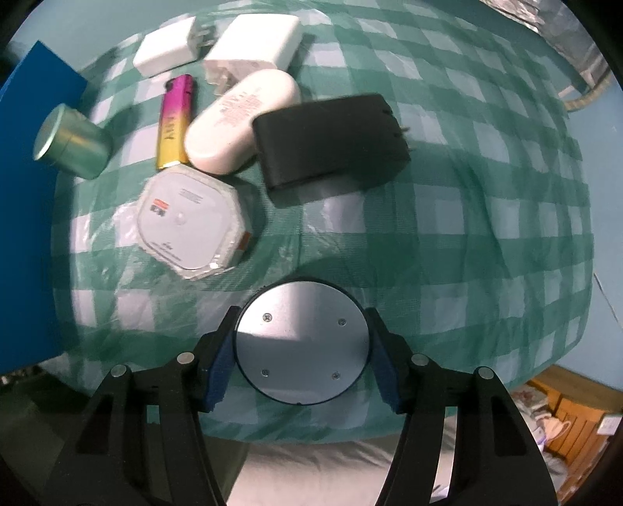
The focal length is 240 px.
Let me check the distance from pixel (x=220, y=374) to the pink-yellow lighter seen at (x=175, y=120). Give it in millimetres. My estimate is 152 mm.
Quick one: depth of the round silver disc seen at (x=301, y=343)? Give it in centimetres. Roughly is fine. 10 cm or so.
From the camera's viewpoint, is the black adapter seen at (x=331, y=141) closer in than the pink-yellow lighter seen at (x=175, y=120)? Yes
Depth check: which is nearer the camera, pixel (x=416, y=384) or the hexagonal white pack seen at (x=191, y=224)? Pixel (x=416, y=384), by the look of it.
